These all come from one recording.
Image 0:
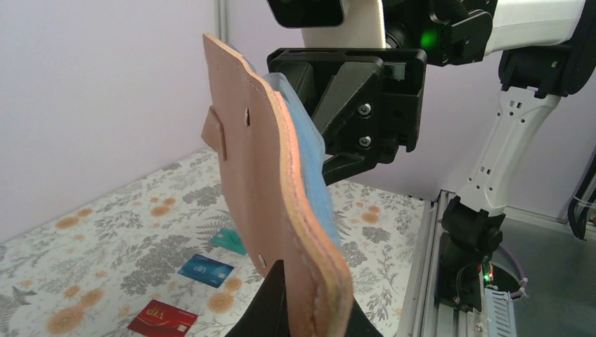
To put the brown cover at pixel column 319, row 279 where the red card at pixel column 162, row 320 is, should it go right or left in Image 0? left
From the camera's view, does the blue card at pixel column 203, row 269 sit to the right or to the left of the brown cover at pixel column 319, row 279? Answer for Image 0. left
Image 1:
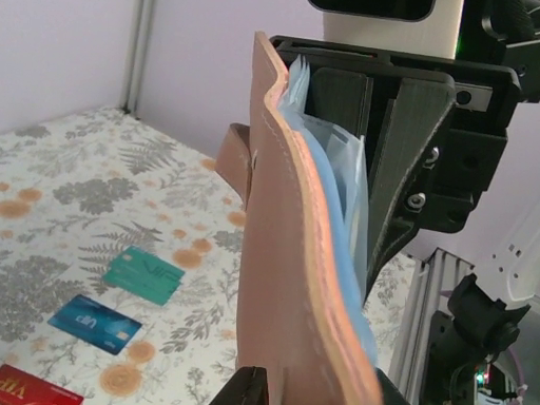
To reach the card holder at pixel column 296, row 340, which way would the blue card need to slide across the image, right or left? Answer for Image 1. right
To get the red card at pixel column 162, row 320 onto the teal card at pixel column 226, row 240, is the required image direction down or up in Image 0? up
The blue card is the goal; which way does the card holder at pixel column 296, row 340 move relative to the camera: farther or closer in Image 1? farther
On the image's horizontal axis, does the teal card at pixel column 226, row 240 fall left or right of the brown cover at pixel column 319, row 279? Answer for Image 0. left
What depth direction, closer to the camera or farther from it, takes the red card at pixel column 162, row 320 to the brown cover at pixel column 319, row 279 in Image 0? closer
